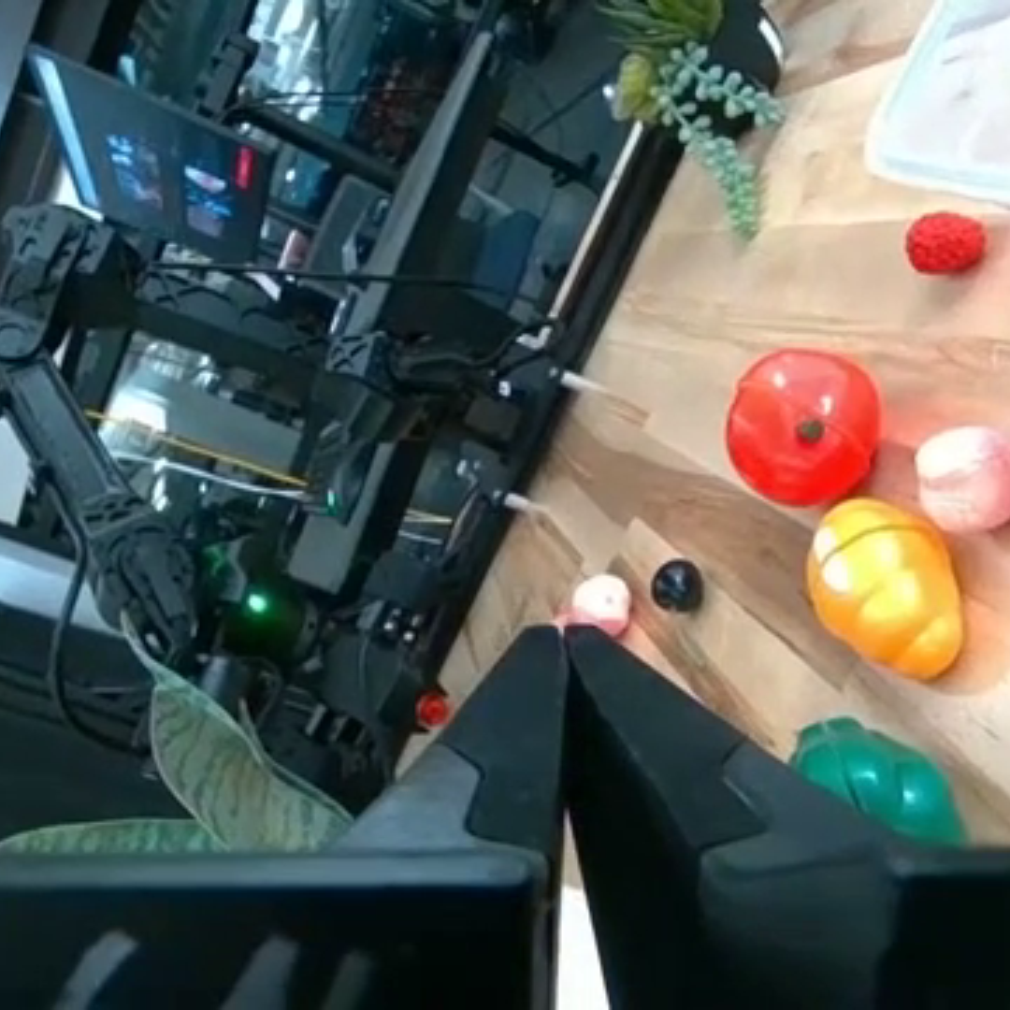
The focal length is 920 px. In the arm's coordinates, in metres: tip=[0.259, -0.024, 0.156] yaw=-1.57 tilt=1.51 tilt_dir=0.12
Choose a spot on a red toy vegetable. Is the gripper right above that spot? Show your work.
Red toy vegetable: at (806, 416)
Going straight down, the gripper lands: right of the image
Offset right in the image ≈ -0.008 m
Offset up in the image ≈ 0.226 m
Image right, in the arm's axes = (cos(yaw), sin(yaw)) = (cos(-1.57), sin(-1.57)) = (0.001, -1.000)
Image up, in the arm's axes = (-sin(yaw), cos(yaw)) = (1.000, 0.001)
Move = offset right × image right + offset up × image up = -0.008 × (0.001, -1.000) + 0.226 × (1.000, 0.001) = (0.226, 0.008) m
Target = tip + move = (0.259, -0.024) + (0.226, 0.008) = (0.485, -0.016) m
Distance to move = √(0.226² + 0.008²) = 0.226 m
Lined up (within 0.02 m)? 0.226 ≥ 0.02, so no
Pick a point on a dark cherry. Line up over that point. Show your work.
Dark cherry: at (680, 576)
Going straight down, the gripper lands: right of the image
Offset right in the image ≈ -0.111 m
Offset up in the image ≈ 0.276 m
Image right, in the arm's axes = (cos(yaw), sin(yaw)) = (cos(-1.57), sin(-1.57)) = (0.001, -1.000)
Image up, in the arm's axes = (-sin(yaw), cos(yaw)) = (1.000, 0.001)
Move = offset right × image right + offset up × image up = -0.111 × (0.001, -1.000) + 0.276 × (1.000, 0.001) = (0.276, 0.111) m
Target = tip + move = (0.259, -0.024) + (0.276, 0.111) = (0.535, 0.087) m
Distance to move = √(0.276² + 0.111²) = 0.297 m
Already lined up (within 0.02 m)? 0.297 ≥ 0.02, so no
